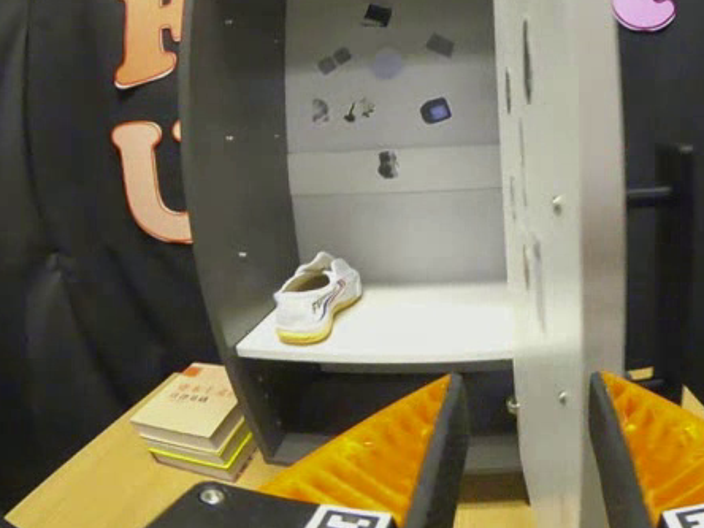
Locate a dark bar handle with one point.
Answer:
(673, 268)

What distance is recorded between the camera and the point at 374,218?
0.799 metres

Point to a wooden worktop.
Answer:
[99, 501]

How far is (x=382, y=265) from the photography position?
0.822m

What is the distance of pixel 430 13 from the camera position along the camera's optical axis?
2.293ft

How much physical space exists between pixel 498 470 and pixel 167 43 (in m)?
1.034

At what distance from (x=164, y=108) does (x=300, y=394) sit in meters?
0.678

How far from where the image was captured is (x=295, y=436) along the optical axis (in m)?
0.690

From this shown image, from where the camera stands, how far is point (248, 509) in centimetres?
8.5

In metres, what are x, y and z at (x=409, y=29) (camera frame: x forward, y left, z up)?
(0.713, -0.072, 0.405)

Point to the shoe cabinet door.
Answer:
(554, 173)

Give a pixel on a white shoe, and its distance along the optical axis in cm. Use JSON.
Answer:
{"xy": [317, 297], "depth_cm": 61.0}

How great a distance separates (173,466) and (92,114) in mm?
823

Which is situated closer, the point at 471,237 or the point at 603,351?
the point at 603,351

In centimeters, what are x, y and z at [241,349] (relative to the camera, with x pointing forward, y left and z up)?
(60.0, 13.3, -11.7)

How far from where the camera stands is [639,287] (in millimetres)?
913

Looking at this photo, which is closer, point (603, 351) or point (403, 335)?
point (603, 351)

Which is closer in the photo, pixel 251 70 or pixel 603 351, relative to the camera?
pixel 603 351

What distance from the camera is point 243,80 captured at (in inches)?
24.97

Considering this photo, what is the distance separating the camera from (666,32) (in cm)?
77.8

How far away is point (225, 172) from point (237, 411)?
43.1cm
